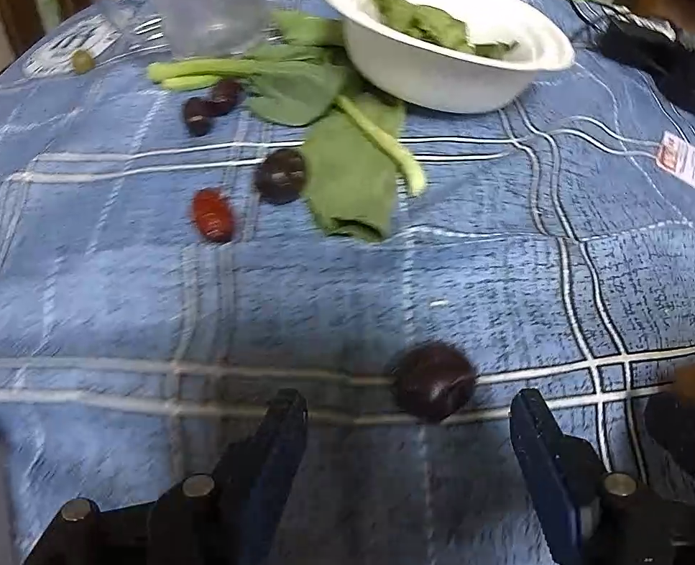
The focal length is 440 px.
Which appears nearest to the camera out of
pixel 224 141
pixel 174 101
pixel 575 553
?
pixel 575 553

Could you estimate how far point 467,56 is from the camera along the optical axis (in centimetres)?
17.8

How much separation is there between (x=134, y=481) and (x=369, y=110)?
21.4 cm

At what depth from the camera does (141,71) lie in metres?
0.293

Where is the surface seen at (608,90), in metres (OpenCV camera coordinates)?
(0.190, -0.146, 0.265)

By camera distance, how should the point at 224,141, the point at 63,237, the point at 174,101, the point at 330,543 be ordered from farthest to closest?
1. the point at 174,101
2. the point at 224,141
3. the point at 63,237
4. the point at 330,543

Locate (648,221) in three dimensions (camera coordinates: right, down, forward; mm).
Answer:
(155, -32, 189)

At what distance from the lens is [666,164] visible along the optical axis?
222 millimetres

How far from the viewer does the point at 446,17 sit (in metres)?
0.225

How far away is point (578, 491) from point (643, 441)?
0.331 ft

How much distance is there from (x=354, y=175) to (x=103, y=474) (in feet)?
0.556

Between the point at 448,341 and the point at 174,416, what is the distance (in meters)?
0.104

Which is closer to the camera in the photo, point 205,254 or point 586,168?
point 205,254

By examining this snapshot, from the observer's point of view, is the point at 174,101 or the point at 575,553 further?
the point at 174,101

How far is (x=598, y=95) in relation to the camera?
260mm

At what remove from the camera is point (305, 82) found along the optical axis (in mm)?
237

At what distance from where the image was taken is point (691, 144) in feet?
0.776

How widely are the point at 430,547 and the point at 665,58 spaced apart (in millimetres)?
390

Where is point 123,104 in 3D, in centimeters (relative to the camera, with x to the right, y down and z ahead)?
(-16.2, -12.3, 26.7)

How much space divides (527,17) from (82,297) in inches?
12.02

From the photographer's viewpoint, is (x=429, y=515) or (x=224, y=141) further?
(x=224, y=141)

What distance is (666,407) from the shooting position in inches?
4.58

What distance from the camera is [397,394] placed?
0.142 m
